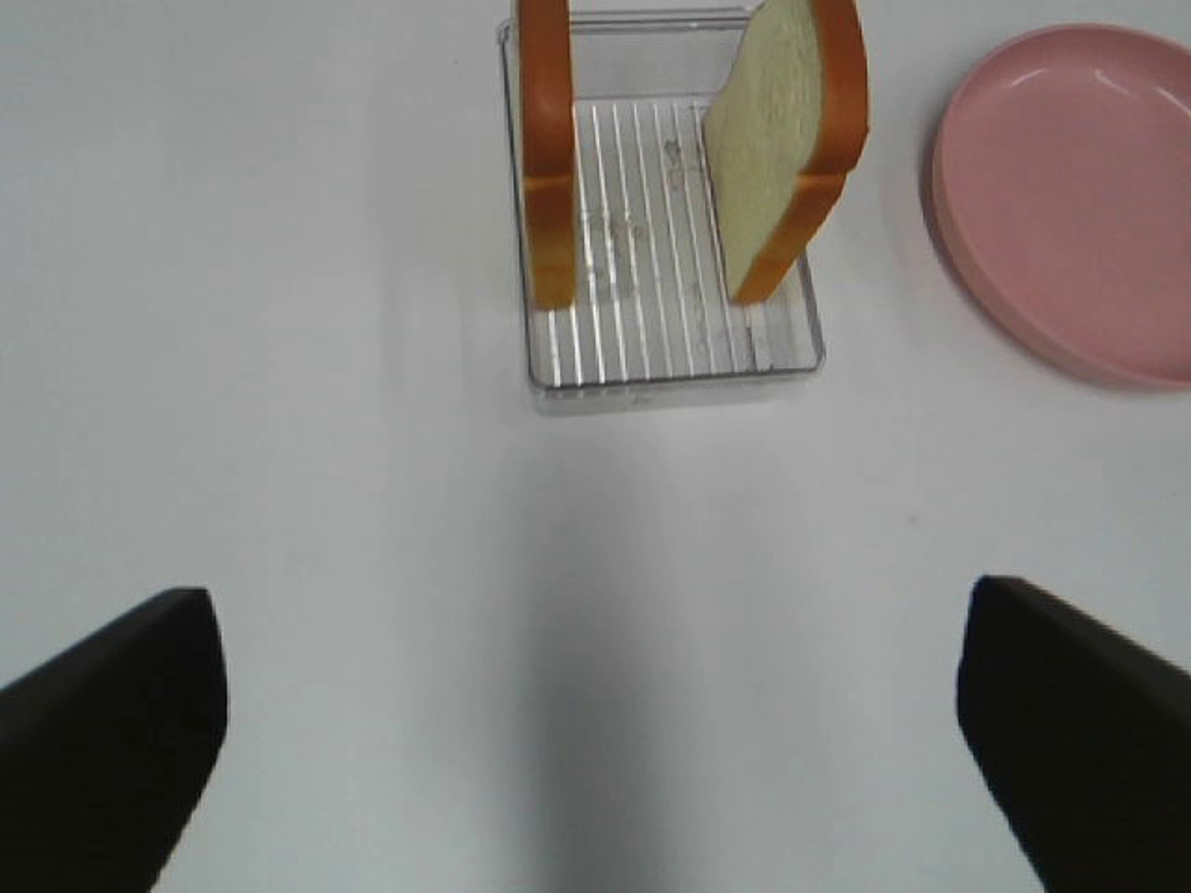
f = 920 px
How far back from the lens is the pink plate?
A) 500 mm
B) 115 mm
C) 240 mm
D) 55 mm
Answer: A
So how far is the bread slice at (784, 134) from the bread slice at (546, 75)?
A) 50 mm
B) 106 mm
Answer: B
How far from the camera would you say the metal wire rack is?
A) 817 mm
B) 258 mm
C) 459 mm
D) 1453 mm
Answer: C
